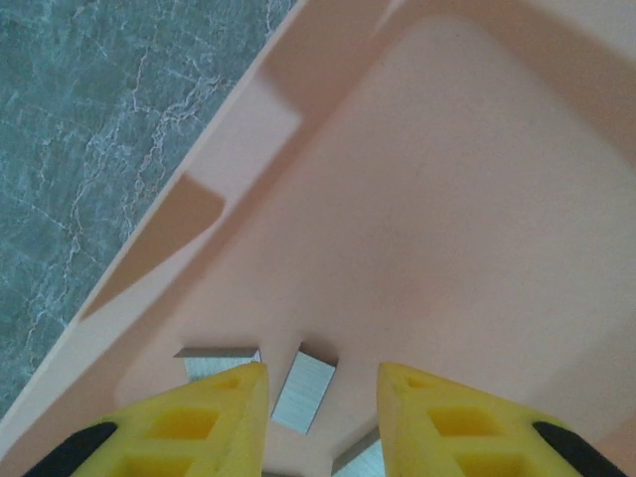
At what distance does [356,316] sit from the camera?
4.47 inches

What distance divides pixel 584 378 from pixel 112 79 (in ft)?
0.523

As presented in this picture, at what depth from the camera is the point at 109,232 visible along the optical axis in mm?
124

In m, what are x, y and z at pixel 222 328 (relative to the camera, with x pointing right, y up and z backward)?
(-0.031, -0.029, -0.122)

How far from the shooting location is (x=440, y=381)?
0.260 ft

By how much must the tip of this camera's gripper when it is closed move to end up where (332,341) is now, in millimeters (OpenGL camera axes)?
(3, 3, -23)

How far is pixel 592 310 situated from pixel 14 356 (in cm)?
19.1

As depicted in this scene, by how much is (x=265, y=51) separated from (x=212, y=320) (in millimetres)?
80

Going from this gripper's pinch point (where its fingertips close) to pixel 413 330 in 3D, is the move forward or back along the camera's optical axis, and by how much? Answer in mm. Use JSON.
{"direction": "forward", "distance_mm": 18}

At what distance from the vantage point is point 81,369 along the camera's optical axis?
135 mm

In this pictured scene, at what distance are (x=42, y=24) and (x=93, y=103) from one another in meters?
0.027

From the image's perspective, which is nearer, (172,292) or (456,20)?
(456,20)

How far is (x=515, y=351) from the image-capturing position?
0.108m

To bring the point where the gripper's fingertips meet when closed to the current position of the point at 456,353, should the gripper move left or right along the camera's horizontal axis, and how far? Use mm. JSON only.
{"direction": "right", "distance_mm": 38}

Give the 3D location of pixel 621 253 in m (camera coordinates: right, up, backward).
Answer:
(0.076, -0.005, -0.098)

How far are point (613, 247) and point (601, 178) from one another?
0.018 metres

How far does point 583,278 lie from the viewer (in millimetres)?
101

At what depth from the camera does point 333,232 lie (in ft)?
0.359

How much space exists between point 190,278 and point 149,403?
0.176 feet

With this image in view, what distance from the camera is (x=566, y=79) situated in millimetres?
93

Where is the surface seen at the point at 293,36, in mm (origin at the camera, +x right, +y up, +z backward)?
(-7, 51, -99)

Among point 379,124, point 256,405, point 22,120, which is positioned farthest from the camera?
point 22,120

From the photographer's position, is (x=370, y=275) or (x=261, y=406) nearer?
(x=261, y=406)

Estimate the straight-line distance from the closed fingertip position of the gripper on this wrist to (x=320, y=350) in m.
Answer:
0.024

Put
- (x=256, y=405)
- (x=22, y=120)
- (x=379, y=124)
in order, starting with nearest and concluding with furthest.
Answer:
1. (x=256, y=405)
2. (x=379, y=124)
3. (x=22, y=120)

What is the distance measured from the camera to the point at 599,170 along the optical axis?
0.095 metres
